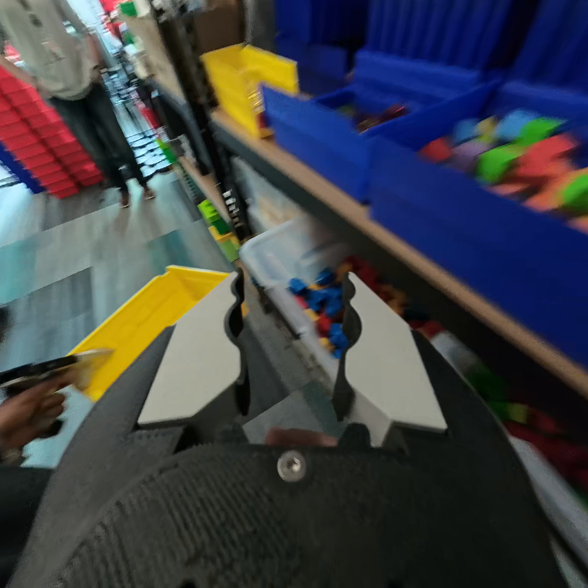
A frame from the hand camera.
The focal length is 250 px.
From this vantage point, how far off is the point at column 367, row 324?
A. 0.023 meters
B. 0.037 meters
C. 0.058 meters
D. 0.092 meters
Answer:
D. 0.092 meters
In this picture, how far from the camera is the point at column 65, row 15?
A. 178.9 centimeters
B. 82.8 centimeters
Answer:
A. 178.9 centimeters
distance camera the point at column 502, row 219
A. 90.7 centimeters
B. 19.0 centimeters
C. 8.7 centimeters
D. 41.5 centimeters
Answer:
B. 19.0 centimeters
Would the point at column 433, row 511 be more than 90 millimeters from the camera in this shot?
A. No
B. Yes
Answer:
A. No
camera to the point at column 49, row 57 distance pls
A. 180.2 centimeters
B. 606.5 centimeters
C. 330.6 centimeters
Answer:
A. 180.2 centimeters
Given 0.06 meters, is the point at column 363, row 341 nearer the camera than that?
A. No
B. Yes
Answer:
A. No
